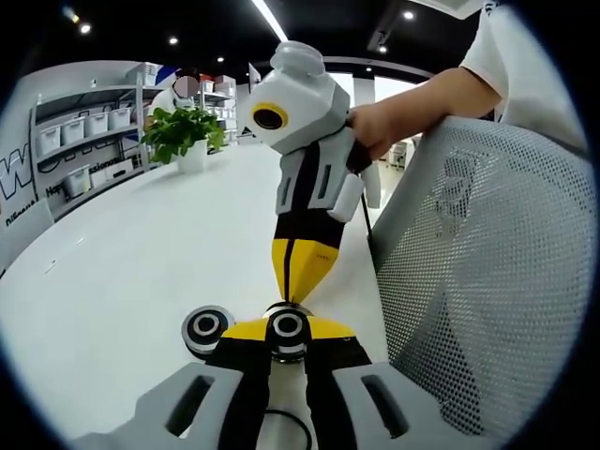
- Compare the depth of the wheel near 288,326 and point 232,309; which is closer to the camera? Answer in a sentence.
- Comparing the wheel near 288,326 with point 232,309, the nearer to the camera is the wheel near 288,326.
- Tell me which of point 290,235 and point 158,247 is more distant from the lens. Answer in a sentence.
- Of point 290,235 and point 158,247, the camera is farther from point 158,247.
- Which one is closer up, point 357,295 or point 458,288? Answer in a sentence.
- Between point 357,295 and point 458,288, the one more in the foreground is point 458,288.
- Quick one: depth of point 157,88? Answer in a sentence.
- The camera sees point 157,88 at a depth of 167.2 cm.
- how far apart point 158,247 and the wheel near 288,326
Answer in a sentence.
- The vector from point 158,247 to the wheel near 288,326 has a length of 22.9 cm.
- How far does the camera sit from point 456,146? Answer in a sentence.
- In camera coordinates, point 456,146 has a depth of 14.6 cm.
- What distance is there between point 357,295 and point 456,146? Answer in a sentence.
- The actual distance between point 357,295 and point 456,146 is close to 18.7 cm.
